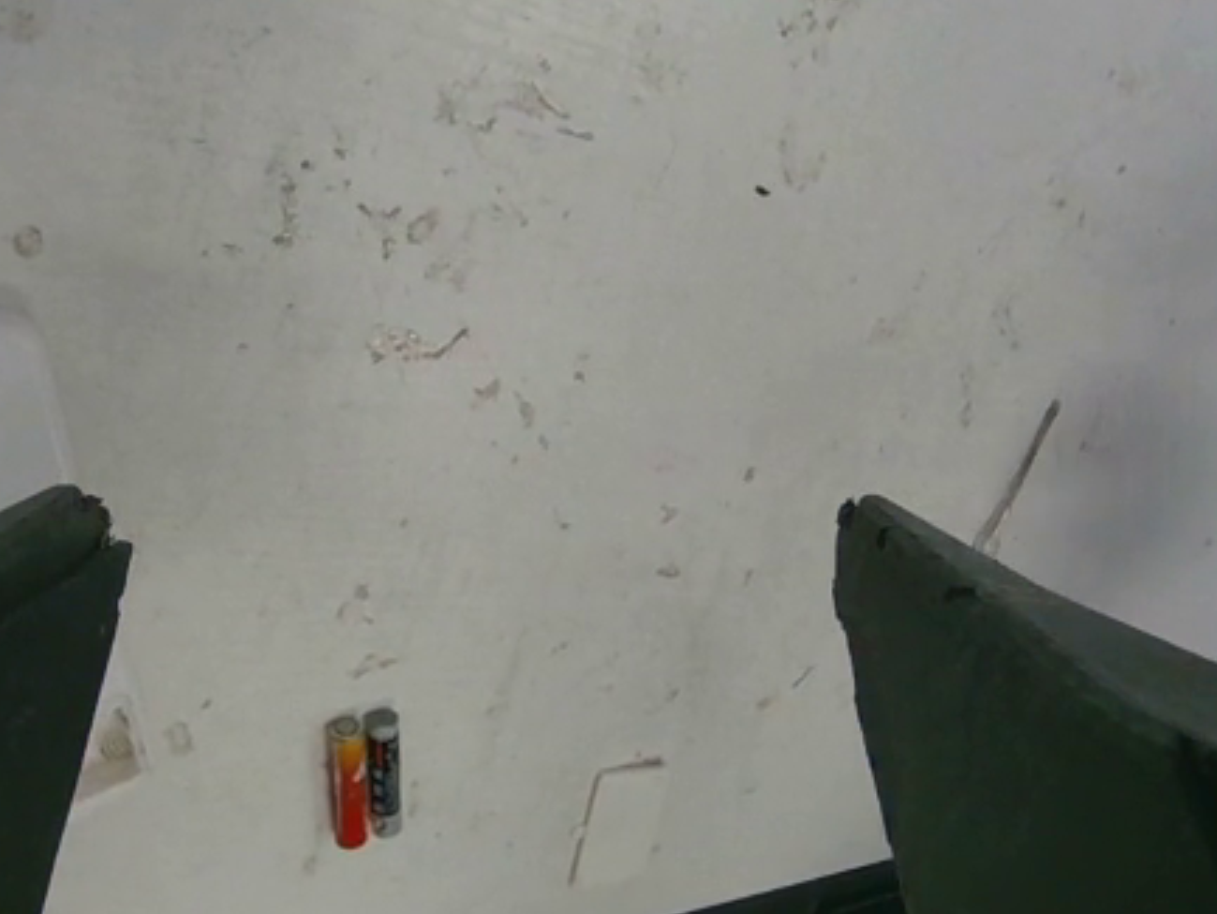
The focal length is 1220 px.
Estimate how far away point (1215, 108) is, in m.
0.531
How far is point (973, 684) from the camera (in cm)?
10.3
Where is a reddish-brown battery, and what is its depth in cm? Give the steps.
Location: (347, 743)
Edge pixels: (347, 715), (347, 847)
Size in the image = 847 - 715 = 132 px
Real size ~ 4.2 cm
Distance from the camera = focal length * real size / size in the image = 1220 * 4.2 / 132 = 38.8 cm
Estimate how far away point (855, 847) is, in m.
0.565
